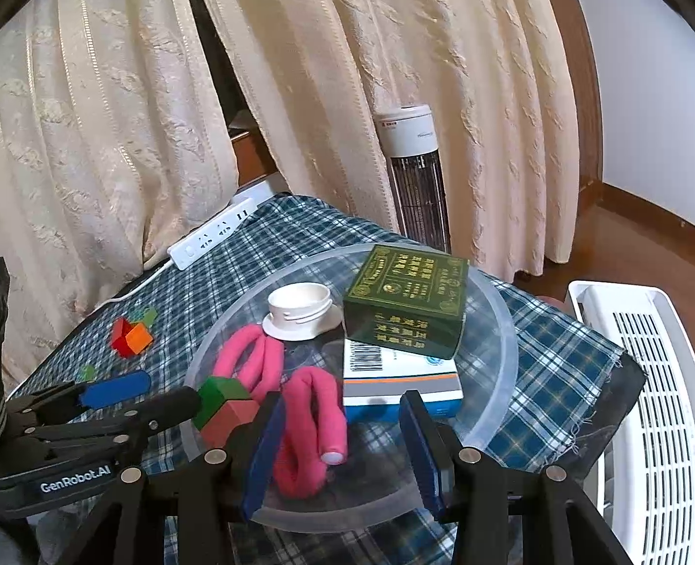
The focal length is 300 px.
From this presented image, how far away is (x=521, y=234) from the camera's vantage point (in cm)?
106.8

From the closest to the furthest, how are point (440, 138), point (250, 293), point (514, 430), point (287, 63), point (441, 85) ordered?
point (514, 430) → point (250, 293) → point (287, 63) → point (441, 85) → point (440, 138)

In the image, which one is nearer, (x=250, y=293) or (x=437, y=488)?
(x=437, y=488)

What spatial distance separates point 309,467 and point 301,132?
2.001ft

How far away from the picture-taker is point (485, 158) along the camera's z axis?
0.740 m

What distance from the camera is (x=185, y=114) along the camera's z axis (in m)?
0.376

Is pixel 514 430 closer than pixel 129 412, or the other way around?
pixel 129 412

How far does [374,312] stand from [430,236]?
0.597m

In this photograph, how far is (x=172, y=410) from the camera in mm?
131

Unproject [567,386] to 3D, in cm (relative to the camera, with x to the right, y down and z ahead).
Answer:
(13.0, 5.6, 13.5)

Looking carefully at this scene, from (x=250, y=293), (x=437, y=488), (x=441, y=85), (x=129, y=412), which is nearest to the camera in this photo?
(x=437, y=488)

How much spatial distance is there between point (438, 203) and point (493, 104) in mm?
442

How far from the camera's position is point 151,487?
0.182ft

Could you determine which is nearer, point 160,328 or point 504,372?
point 504,372

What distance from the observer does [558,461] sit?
0.340 feet

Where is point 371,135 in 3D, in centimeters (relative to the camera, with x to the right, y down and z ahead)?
(4.3, -27.1, 50.6)

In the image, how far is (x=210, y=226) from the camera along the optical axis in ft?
1.629

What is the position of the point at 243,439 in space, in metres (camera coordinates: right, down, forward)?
(-0.033, 0.048, 0.081)

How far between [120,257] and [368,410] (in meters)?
0.556

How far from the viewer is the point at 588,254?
1.248 m

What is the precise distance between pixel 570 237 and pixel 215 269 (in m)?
1.408

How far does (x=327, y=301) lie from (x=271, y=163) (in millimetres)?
503

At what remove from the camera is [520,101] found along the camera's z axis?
2.521 feet
